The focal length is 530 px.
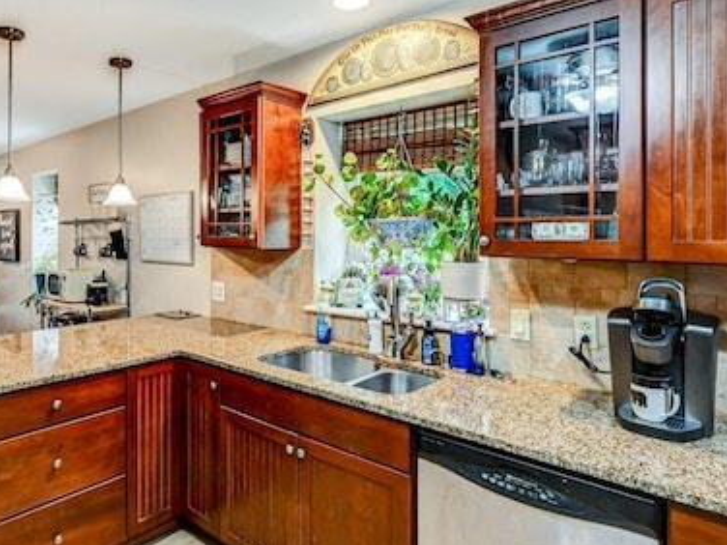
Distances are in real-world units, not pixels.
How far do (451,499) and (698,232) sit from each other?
3.24 ft

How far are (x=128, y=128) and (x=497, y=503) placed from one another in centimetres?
369

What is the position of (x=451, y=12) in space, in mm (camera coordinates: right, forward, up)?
(355, 2355, 1116)

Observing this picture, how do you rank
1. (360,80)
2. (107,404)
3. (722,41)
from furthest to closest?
(360,80) > (107,404) > (722,41)

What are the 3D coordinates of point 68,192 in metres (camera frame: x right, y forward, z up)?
(-2.79, 4.60, 0.76)

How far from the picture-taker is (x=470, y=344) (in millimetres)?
2227

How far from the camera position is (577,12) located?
175 centimetres

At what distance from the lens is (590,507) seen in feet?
4.70

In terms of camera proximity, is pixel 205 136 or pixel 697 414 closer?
pixel 697 414

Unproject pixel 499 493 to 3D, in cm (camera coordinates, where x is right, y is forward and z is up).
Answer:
(35, 154, -59)

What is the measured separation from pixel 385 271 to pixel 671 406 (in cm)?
111

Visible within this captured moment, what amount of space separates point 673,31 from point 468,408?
121cm

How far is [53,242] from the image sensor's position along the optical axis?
5198mm

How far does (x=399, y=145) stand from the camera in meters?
2.67

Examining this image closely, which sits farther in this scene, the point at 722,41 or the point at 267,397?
the point at 267,397

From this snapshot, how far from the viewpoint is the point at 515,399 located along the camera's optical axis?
6.29 ft

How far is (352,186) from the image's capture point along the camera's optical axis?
2781 mm

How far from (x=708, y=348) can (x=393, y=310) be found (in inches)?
43.1

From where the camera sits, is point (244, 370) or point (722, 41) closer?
point (722, 41)

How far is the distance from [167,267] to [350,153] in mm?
1745

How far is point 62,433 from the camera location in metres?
1.88

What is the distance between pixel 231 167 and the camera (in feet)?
9.17

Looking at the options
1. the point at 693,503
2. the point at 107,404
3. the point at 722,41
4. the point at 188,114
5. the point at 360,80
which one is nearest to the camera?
the point at 693,503
